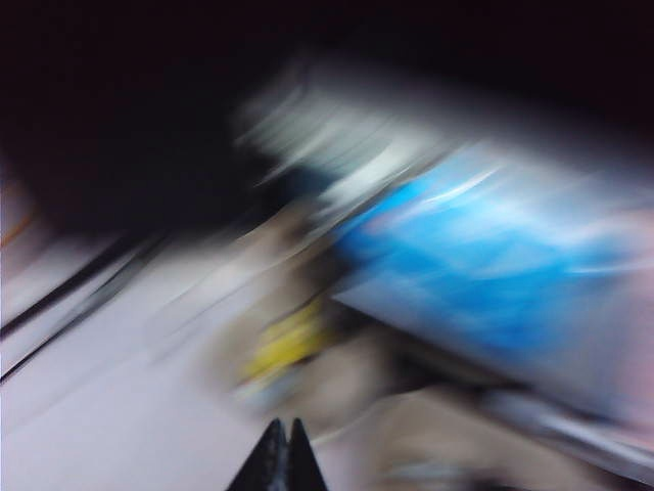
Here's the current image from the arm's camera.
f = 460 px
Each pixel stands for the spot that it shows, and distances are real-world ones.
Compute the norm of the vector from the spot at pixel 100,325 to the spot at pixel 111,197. Roughly 7.5 inches in a straight line.
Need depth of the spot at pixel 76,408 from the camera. Estimated at 20.8 inches.
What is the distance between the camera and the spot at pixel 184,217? Its depth is about 22.4 inches.
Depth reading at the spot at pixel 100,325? The spot at pixel 100,325 sits about 24.7 inches away.
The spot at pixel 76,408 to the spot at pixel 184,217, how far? I get 9.8 inches.
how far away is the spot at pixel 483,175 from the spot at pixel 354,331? It comes to 8.3 inches.
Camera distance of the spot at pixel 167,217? I'd estimate 22.4 inches.
